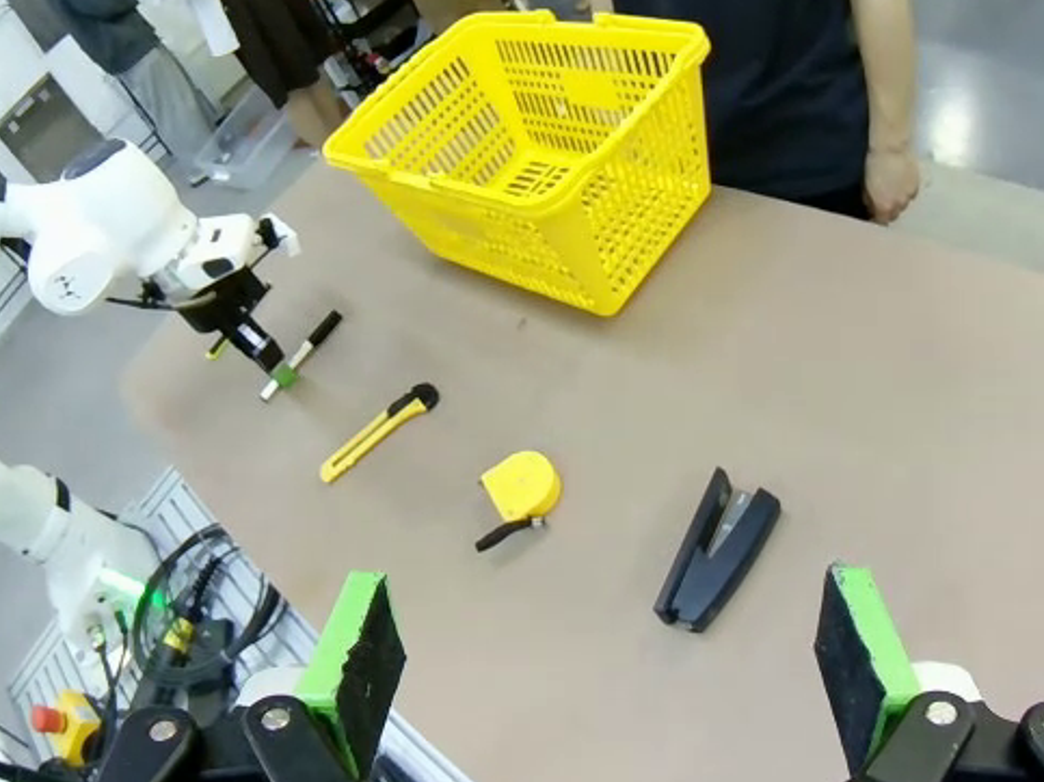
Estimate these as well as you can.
The width across the black hinged stapler works out to 5.0cm.
The yellow basket at (x=539, y=147) and the black hinged stapler at (x=731, y=530) sit about 57.3cm from each other.
Checking the yellow basket against the black hinged stapler, the one with less depth is the black hinged stapler.
